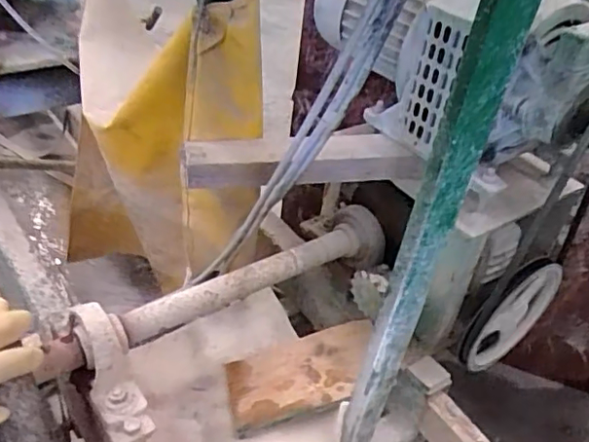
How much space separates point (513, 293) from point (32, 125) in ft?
5.940

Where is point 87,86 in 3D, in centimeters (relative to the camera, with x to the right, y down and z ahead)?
(-34.9, -22.7, 96.9)

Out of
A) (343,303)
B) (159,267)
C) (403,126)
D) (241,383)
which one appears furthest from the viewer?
(159,267)

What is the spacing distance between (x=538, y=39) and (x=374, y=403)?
0.481 metres

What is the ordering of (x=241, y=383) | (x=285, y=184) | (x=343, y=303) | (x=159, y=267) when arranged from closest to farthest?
(x=285, y=184) → (x=241, y=383) → (x=343, y=303) → (x=159, y=267)

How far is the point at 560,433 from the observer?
55.42 inches

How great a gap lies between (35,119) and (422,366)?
1743mm

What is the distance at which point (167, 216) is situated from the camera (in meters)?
1.026

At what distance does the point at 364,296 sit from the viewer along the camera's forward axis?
2.691 feet

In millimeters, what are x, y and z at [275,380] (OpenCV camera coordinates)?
(-30, 244, 882)

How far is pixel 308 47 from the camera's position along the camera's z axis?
3.631 ft

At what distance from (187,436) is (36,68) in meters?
0.698

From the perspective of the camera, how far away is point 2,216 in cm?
103.1

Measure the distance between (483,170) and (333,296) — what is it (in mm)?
357

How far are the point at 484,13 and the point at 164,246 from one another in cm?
77.8

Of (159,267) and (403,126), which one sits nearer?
(403,126)

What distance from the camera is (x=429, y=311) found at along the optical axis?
839 mm

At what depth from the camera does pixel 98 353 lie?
25.55 inches

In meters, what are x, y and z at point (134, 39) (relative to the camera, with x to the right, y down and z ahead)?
(-0.273, -0.310, 0.983)

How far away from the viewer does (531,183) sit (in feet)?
2.764

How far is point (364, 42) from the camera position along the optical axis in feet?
1.682

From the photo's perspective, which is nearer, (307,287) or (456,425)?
(456,425)

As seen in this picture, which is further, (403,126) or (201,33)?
(403,126)
